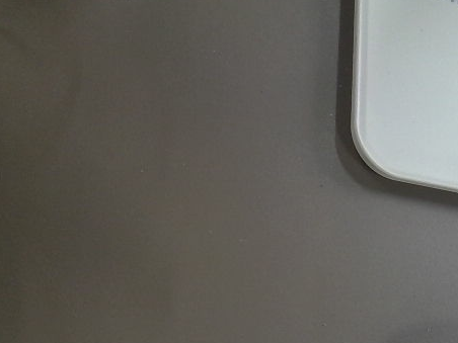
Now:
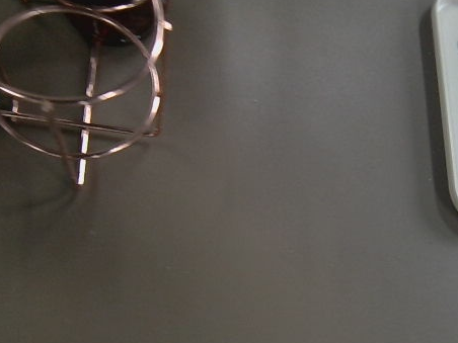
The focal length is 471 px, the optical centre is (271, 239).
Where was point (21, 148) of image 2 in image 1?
out of view
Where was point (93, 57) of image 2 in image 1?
out of view
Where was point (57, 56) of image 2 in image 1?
out of view
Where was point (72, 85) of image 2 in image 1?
out of view
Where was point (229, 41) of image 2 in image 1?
out of view
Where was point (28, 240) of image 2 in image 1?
out of view
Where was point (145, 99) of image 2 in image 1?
out of view
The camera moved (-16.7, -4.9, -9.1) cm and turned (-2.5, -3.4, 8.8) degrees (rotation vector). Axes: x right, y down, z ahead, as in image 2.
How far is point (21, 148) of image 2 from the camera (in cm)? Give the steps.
Match in image 1: out of view, so can't triangulate
Estimated depth ≈ 31.1 cm
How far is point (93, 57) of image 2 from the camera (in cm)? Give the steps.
Match in image 1: out of view, so can't triangulate
Estimated depth ≈ 33.4 cm
